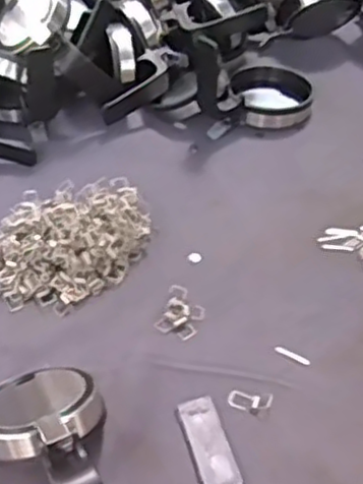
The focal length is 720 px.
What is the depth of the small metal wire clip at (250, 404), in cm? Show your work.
Edges: (227, 399), (271, 405)
Real size ~ 2.6 cm
Size in pixels = sqrt((271 - 227)**2 + (405 - 399)**2) = 44 px
Distance = focal length * real size / size in pixels = 720 * 2.6 / 44 = 42.5 cm
